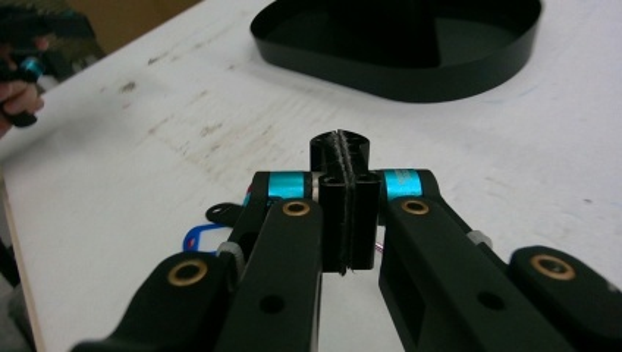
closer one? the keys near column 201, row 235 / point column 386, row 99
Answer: Between the keys near column 201, row 235 and point column 386, row 99, the one closer to the camera is the keys near column 201, row 235.
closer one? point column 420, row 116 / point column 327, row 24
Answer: Between point column 420, row 116 and point column 327, row 24, the one closer to the camera is point column 420, row 116.
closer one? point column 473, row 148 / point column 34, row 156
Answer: Between point column 473, row 148 and point column 34, row 156, the one closer to the camera is point column 473, row 148.
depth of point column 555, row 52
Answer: Point column 555, row 52 appears at a camera distance of 9.5 inches.
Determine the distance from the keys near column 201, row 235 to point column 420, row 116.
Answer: A straight line from the keys near column 201, row 235 to point column 420, row 116 would be 6.9 inches long.
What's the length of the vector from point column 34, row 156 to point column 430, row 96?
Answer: Taking depth into account, point column 34, row 156 and point column 430, row 96 are 16.8 inches apart.
